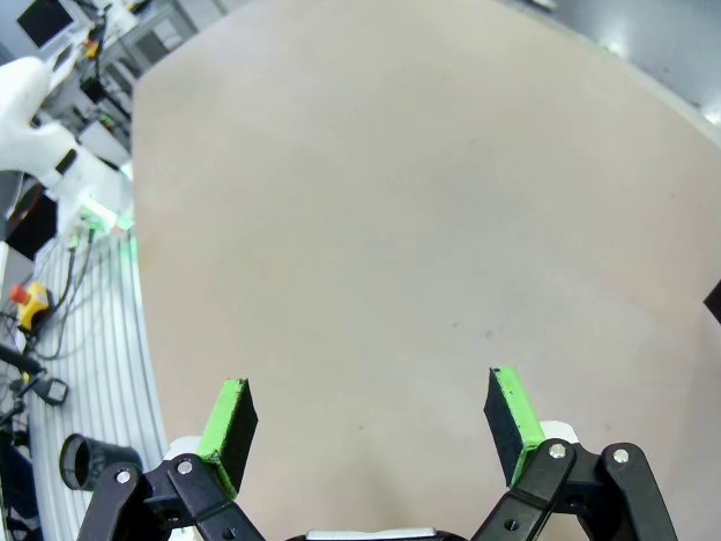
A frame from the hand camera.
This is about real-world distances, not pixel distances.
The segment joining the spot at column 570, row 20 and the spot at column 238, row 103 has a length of 201.4 cm.
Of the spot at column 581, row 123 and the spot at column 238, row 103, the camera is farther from the spot at column 238, row 103.
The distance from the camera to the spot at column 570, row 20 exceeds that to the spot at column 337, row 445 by 142.9 cm.
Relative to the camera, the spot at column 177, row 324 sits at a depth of 40.8 cm.
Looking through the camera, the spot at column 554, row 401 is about 26.0 cm away.
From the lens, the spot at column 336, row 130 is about 46.2 cm away.
